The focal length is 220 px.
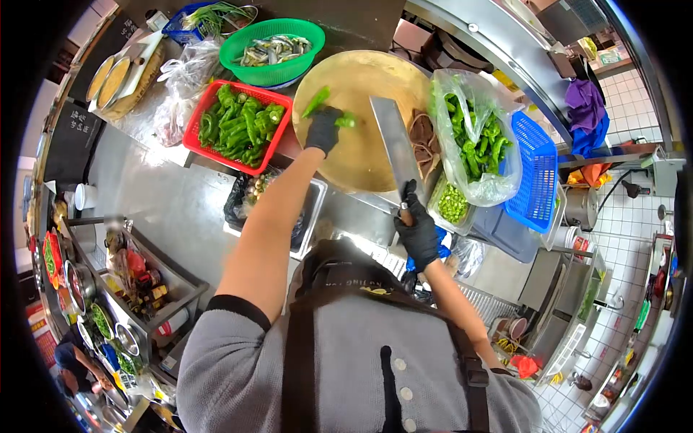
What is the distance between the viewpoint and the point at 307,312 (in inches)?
8.68

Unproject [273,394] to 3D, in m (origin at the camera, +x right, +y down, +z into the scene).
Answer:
(-0.060, 0.132, 0.123)

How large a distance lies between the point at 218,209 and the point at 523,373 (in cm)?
297.0

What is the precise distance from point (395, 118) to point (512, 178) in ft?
1.194

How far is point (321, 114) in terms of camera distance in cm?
47.0

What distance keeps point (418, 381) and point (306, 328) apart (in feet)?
0.388

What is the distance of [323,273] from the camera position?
1.682ft

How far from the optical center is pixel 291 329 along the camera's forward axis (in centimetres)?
19.4

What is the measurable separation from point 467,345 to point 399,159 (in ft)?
1.227

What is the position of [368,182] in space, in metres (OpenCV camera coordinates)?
(0.040, -0.100, 0.558)

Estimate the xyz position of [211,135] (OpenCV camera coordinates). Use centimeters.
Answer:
(-42.3, -25.6, 52.9)

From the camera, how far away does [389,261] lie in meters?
1.451

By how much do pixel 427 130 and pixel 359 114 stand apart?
7.34 inches

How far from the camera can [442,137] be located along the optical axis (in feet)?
1.567

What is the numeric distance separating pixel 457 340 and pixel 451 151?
16.33 inches

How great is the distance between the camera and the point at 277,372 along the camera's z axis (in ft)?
0.469

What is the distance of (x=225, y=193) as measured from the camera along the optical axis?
51.67 inches

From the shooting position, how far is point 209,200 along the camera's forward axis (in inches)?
52.23
